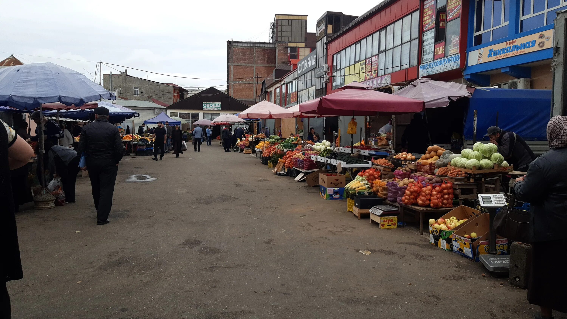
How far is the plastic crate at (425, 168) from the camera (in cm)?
832.8
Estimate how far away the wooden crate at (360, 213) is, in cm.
785.9
